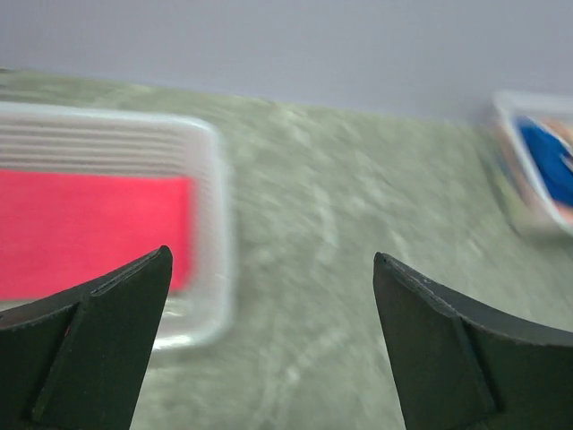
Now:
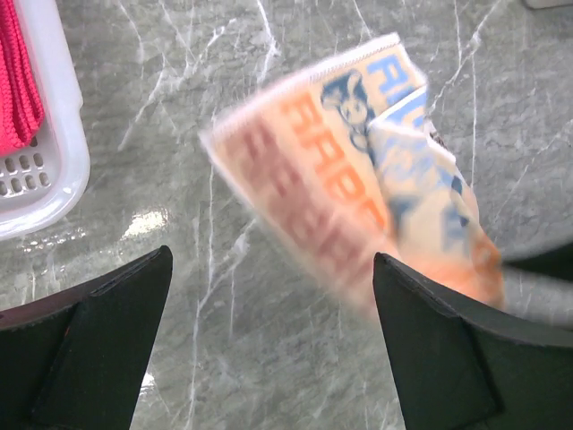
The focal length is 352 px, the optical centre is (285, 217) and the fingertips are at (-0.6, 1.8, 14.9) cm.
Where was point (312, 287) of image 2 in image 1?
[338, 420]
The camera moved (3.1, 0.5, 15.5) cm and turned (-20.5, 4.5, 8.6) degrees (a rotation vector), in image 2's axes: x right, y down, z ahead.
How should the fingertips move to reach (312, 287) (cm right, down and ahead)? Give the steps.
In image 1: (338, 420)
Lens distortion: small, but the point shifts too little to triangulate reliably
Depth by eye ≈ 33.1 cm
Right of the camera = (x - centre x) * depth / focal length = (312 - 285) * 33.1 / 352 = 2.5 cm
Down from the camera = (y - centre y) * depth / focal length = (287 - 217) * 33.1 / 352 = 6.6 cm
Offset = (right, down, depth) - fingertips = (2.5, 6.6, 33.1) - (-0.6, 1.8, 14.9) = (3.1, 4.8, 18.2) cm
Between the fingers? no
